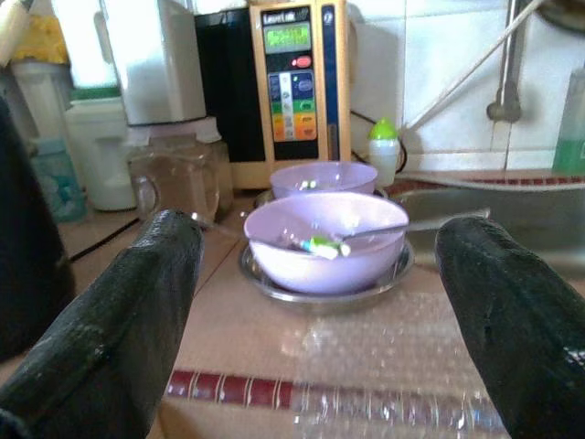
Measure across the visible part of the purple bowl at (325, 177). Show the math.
True size ≈ 14.3 cm
Edge pixels: (270, 181), (375, 175)
Apparent size = sqrt((375 - 270)^2 + (181 - 175)^2) = 105 px
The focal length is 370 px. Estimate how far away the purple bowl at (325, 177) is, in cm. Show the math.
Distance from the camera = focal length * true size / apparent size = 370 * 14.3 / 105 = 50.4 cm
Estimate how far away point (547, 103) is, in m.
0.649
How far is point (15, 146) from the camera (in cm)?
29.6
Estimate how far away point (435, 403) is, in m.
0.229
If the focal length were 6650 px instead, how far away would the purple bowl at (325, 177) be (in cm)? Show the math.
Distance from the camera = focal length * true size / apparent size = 6650 * 14.3 / 105 = 905.7 cm
